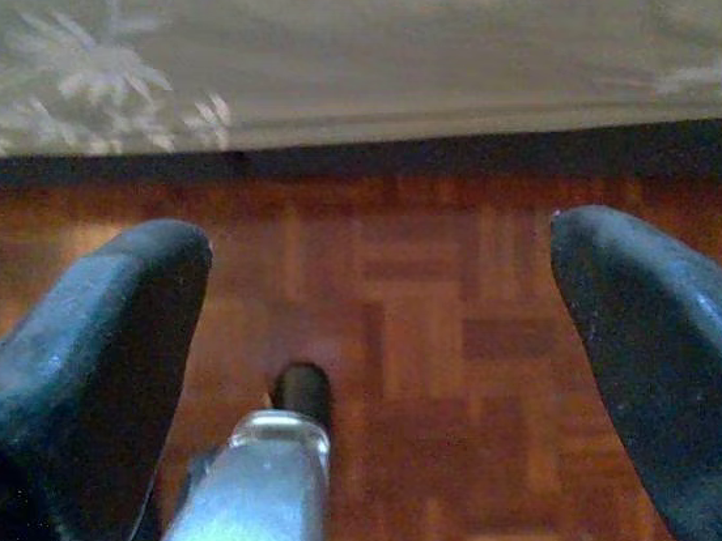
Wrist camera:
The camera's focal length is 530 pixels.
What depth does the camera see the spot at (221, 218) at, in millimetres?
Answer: 701 millimetres.
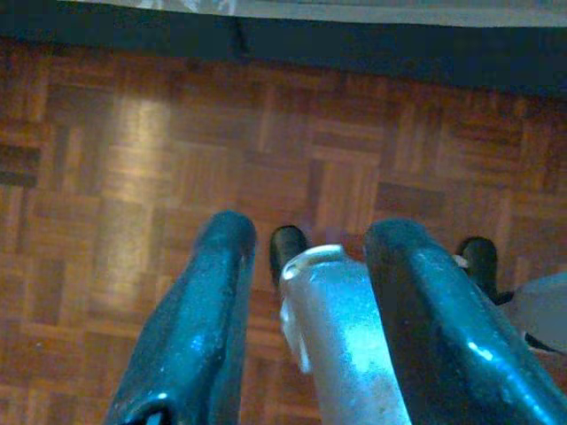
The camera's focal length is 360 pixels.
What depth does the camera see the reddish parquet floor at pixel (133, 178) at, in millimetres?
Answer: 658 millimetres.
